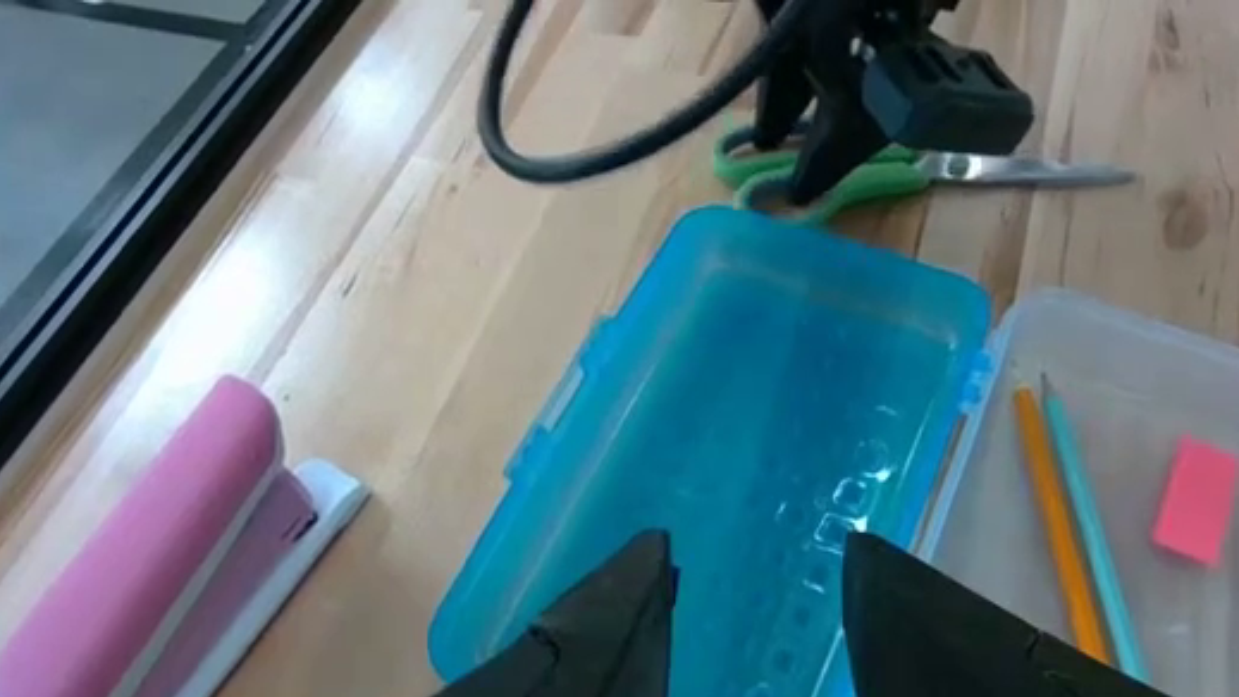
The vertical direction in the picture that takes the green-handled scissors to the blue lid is down.
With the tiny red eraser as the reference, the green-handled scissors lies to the left in the picture.
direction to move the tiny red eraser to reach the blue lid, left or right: left
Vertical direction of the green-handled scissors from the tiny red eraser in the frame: up
